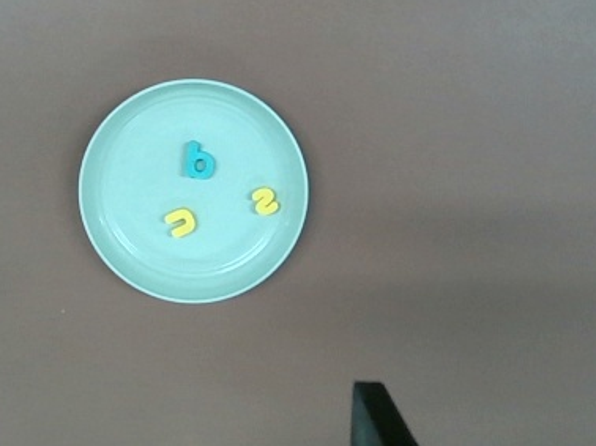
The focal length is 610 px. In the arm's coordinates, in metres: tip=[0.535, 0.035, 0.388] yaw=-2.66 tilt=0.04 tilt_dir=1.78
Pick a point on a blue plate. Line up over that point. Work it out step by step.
Blue plate: pixel (188, 145)
Spot straight below the gripper: (206, 172)
Gap right in the image ≈ -0.016 m
Gap up in the image ≈ 0.023 m
Image right, in the arm's axes = (cos(yaw), sin(yaw)) = (cos(-2.66), sin(-2.66)) = (-0.886, -0.463)
Image up, in the arm's axes = (-sin(yaw), cos(yaw)) = (0.463, -0.886)
Move = gap right × image right + gap up × image up = -0.016 × (-0.886, -0.463) + 0.023 × (0.463, -0.886) = (0.025, -0.013) m
Goal = tip + move = (0.535, 0.035) + (0.025, -0.013) = (0.560, 0.022) m
Length of the move = √(0.025² + (-0.013)²) = 0.028 m
Lined up before moving (within 0.02 m)? 0.028 ≥ 0.02, so no
